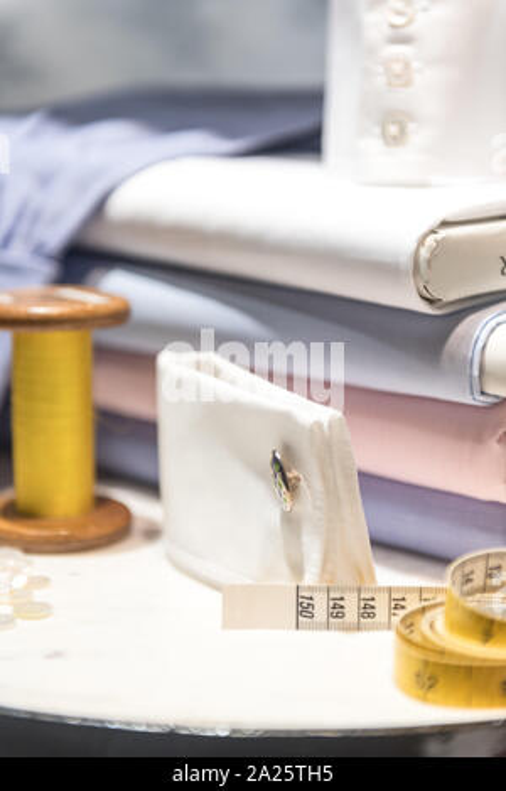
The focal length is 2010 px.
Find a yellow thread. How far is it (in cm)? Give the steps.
Position in the image: (53, 424)
Edge pixels: (51, 333), (54, 516)
Size in the image = √((54 - 51)² + (516 - 333)²) = 183 px
True size ≈ 6.8 cm
Depth = focal length · true size / size in the image = 2010 · 6.8 / 183 = 74.7 cm
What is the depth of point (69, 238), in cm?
79.7
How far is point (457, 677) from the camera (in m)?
0.618
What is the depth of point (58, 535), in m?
0.739
